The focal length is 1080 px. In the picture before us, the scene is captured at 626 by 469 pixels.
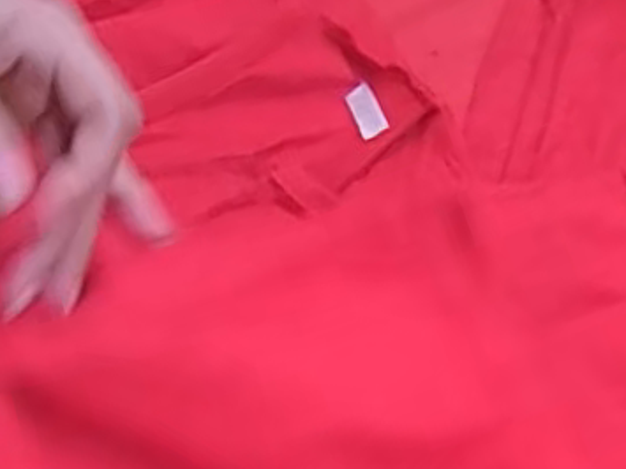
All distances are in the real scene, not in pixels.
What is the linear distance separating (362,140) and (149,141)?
0.315ft

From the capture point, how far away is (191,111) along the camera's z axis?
491 mm

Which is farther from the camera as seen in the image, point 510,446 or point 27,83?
point 510,446

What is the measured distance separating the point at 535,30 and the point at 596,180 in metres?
0.106

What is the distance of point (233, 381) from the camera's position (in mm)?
329

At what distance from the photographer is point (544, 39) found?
53.2 centimetres

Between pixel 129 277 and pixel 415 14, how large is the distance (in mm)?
254

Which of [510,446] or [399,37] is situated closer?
[510,446]

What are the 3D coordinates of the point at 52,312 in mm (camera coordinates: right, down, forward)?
(-79, 24, 326)

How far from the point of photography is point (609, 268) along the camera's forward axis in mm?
455

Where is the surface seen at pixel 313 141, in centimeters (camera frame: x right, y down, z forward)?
(0.0, -4.2, 48.7)

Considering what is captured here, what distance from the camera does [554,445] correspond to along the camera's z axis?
37.7 cm

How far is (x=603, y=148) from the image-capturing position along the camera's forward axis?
506 mm

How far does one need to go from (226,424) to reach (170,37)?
23.1 cm

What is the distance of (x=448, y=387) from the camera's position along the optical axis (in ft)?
1.172

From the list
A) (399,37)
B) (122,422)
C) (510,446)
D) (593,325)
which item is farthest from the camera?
(399,37)

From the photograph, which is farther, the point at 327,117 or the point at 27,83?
the point at 327,117

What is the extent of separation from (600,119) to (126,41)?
0.226m

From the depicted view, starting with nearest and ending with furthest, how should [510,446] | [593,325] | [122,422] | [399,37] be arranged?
[122,422] → [510,446] → [593,325] → [399,37]

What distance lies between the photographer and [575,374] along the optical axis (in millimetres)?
437

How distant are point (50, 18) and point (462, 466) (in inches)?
7.75

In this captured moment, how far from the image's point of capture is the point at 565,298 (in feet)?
1.469

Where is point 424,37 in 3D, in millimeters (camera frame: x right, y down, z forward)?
(56, -99, 536)
